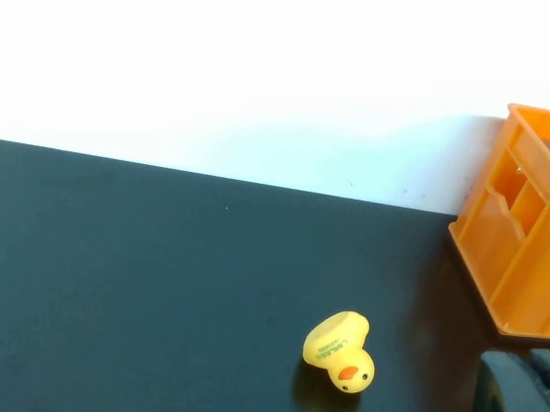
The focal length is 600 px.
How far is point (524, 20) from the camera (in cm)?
49.0
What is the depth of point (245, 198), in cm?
55.9
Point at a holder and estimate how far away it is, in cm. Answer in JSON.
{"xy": [541, 257], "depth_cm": 43.6}
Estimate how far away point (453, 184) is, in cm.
59.7
